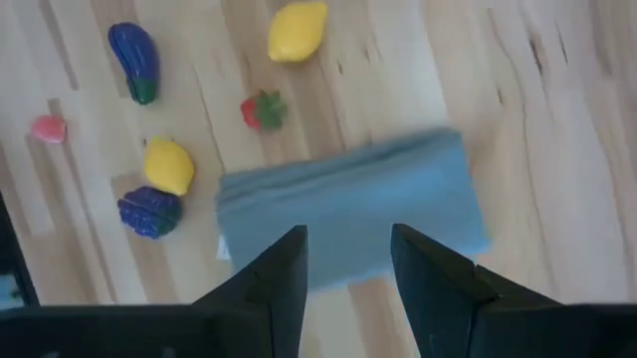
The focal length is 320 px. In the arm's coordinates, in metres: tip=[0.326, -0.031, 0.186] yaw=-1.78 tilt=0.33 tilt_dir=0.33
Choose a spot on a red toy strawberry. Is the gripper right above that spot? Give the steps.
Red toy strawberry: at (264, 108)
Where the gripper would land: (368, 186)
Error right in the picture: about -0.092 m
Error up in the picture: about 0.069 m
Picture right, in the arm's axes = (cos(yaw), sin(yaw)) = (cos(-1.78), sin(-1.78)) = (-0.208, -0.978)
Picture up, in the arm's axes = (-sin(yaw), cos(yaw)) = (0.978, -0.208)
Move = error right * picture right + error up * picture up = -0.092 * (-0.208, -0.978) + 0.069 * (0.978, -0.208) = (0.087, 0.076) m
New position = tip + move = (0.326, -0.031) + (0.087, 0.076) = (0.413, 0.045) m
Distance to move = sqrt(0.087^2 + 0.076^2) = 0.116 m
Lined up (within 0.02 m)? 0.116 >= 0.02, so no
